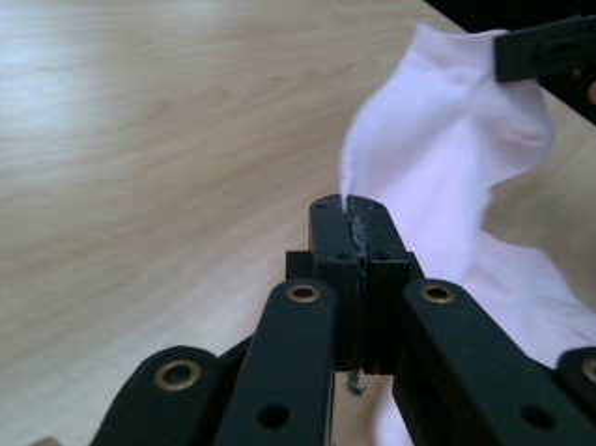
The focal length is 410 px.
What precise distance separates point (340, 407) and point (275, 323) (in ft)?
0.36

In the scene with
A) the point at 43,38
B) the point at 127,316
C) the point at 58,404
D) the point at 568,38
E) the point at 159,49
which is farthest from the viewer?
the point at 159,49

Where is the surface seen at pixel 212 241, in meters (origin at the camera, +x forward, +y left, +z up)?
(0.185, 0.039, -0.008)

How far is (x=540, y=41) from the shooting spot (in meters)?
0.19

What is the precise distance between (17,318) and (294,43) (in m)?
0.27

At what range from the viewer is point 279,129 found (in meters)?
0.25

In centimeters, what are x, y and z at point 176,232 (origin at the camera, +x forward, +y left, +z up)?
(18.2, 5.4, -0.4)

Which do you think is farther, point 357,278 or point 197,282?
point 197,282

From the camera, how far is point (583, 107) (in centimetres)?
43.8

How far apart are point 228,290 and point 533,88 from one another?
174 millimetres

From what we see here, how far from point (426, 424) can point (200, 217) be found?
0.14 metres

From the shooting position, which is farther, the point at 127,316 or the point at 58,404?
the point at 127,316

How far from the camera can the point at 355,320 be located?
0.08 meters

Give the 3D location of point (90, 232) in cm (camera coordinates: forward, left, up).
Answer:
(16.9, 8.6, -0.4)

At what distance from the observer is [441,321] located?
64 millimetres

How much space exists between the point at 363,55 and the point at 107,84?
8.46 inches

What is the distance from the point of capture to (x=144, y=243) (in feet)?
0.57

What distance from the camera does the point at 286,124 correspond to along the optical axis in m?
0.26

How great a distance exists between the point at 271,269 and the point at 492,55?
146 mm

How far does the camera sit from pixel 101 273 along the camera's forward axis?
16.0 centimetres

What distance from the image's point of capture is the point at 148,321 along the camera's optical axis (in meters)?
0.15

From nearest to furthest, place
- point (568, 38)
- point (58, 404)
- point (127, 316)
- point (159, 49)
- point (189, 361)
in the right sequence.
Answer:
point (189, 361)
point (58, 404)
point (127, 316)
point (568, 38)
point (159, 49)

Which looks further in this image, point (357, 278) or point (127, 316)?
point (127, 316)
